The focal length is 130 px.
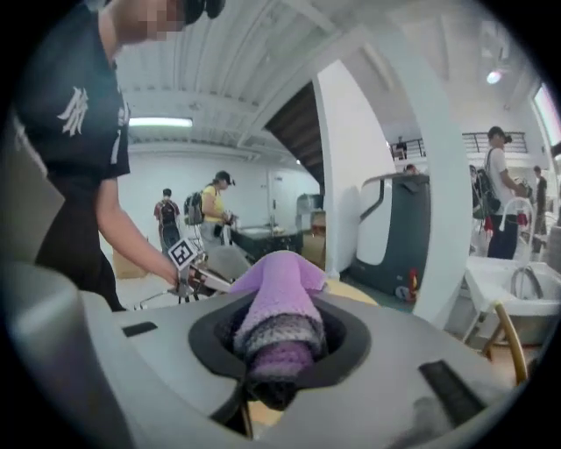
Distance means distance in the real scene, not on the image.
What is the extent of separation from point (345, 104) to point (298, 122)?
0.792 m

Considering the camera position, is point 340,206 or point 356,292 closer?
point 356,292

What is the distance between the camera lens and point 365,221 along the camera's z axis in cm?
110.3

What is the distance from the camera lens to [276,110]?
1618mm

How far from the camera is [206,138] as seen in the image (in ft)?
7.771

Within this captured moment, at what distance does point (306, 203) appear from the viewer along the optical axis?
2353 millimetres

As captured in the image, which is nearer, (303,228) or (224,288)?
(224,288)

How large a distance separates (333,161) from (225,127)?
7.169 feet

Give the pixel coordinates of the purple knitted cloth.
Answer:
[278, 299]

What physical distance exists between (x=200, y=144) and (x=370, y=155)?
10.584 feet

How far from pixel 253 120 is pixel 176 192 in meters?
2.199

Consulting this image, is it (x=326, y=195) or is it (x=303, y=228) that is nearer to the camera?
(x=326, y=195)

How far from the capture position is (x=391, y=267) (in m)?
0.882

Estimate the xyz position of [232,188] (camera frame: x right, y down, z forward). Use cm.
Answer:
(-121.3, -81.1, 313.3)

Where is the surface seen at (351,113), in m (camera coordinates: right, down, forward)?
(0.908, -1.397, 1.313)

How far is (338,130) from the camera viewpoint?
3.742 feet

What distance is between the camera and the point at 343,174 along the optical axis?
118.8 centimetres

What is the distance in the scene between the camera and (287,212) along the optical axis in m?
3.991
